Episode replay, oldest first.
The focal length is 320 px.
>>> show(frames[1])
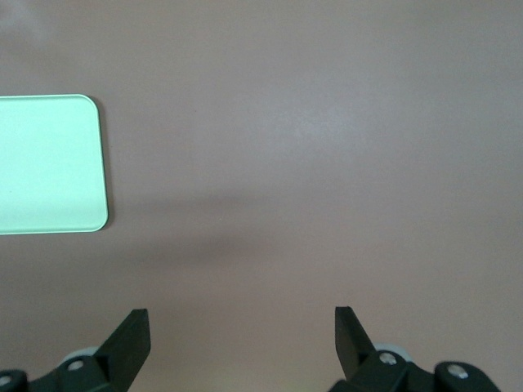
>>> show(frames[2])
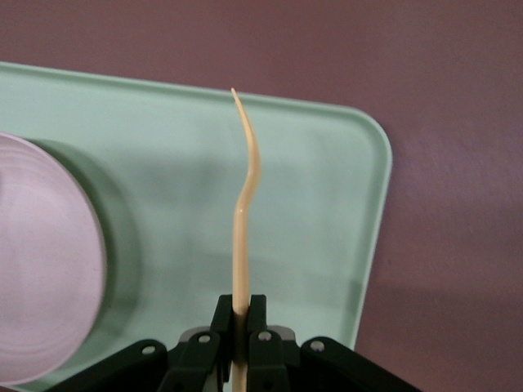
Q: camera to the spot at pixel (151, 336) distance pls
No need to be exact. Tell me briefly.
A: Looks like 25cm.
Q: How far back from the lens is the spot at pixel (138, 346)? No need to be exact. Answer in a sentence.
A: I'd say 11cm.
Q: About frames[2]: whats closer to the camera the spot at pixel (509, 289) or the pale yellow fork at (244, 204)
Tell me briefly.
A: the pale yellow fork at (244, 204)
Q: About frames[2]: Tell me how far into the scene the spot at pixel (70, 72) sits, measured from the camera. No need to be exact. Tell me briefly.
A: 24cm, roughly.
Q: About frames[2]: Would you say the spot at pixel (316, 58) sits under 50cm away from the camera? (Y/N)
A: Y.
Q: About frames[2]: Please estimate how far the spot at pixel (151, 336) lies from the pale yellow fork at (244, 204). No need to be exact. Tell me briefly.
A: Around 17cm.
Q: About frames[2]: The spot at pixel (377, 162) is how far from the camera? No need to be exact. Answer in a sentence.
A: That's 21cm.
